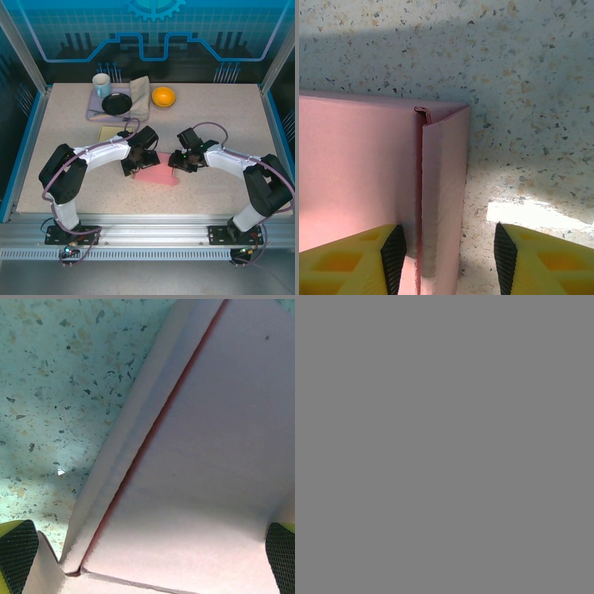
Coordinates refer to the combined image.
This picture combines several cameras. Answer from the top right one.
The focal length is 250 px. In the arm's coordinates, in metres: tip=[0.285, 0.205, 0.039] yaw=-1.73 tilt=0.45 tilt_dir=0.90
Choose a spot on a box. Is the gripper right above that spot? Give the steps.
Box: pixel (335, 160)
Spot straight below the gripper: (448, 236)
Offset right in the picture ~ -0.043 m
Offset up in the picture ~ 0.027 m
Picture right, in the arm's axes = (cos(yaw), sin(yaw)) = (cos(-1.73), sin(-1.73)) = (-0.159, -0.987)
Picture up, in the arm's axes = (-sin(yaw), cos(yaw)) = (0.987, -0.159)
Move = offset right * picture right + offset up * picture up = -0.043 * (-0.159, -0.987) + 0.027 * (0.987, -0.159) = (0.033, 0.038) m
Target = tip + move = (0.285, 0.205) + (0.033, 0.038) = (0.318, 0.243) m
Distance to move = sqrt(0.033**2 + 0.038**2) = 0.050 m
Lined up (within 0.02 m)? 0.050 >= 0.02, so no
